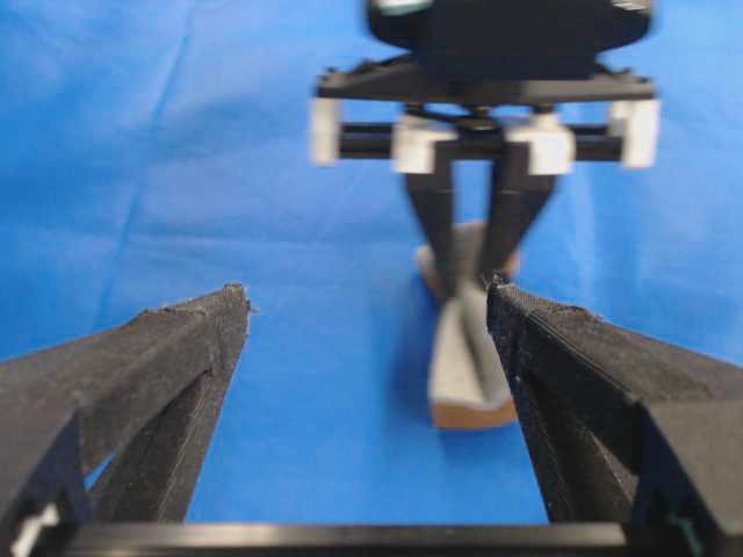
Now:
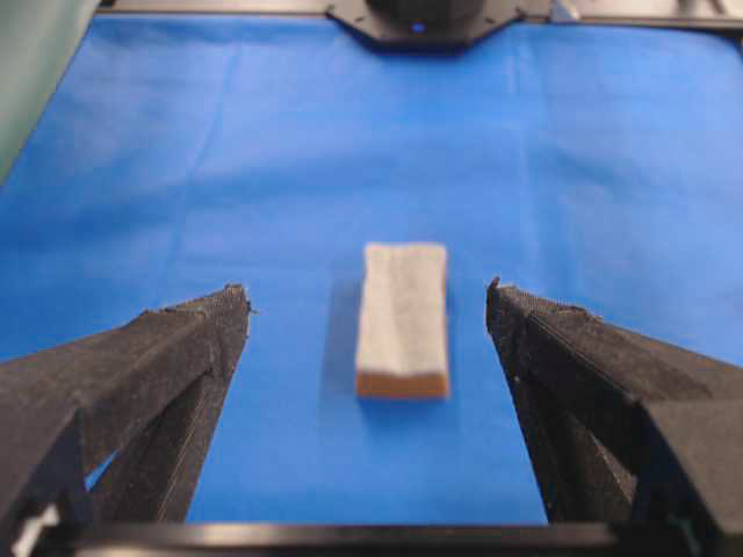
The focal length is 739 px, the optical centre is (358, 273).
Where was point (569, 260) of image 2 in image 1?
[634, 223]
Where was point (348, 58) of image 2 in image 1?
out of view
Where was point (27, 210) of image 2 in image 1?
out of view
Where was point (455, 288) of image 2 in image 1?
hidden
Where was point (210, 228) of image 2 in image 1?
[176, 181]
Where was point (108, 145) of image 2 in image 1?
[50, 71]
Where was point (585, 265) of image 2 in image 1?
[655, 230]
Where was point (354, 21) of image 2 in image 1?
out of view
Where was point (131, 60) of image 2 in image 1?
out of view
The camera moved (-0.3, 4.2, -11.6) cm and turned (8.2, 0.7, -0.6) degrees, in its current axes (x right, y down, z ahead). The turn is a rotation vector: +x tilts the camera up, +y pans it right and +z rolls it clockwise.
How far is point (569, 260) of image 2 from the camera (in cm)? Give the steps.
Same point in image 1: (634, 223)
Lens distortion: small
With the camera's turn undone = (634, 223) rotated by (-8.2, -0.7, 0.6) degrees = (624, 332)
Disparity in y = 332 − 260 = 72 px
Pixels from centre = 332 − 273 = 59 px
Depth = (focal length × move down − pixels from centre × move ahead) / disparity = (739 × 4.2 − 59 × (-11.6)) / 72 = (3103.8 − (-684.4)) / 72 = 3788.2 / 72 = 52.6 cm
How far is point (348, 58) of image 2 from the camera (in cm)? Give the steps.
Same point in image 1: out of view, so can't triangulate
Estimated depth ≈ 72.5 cm
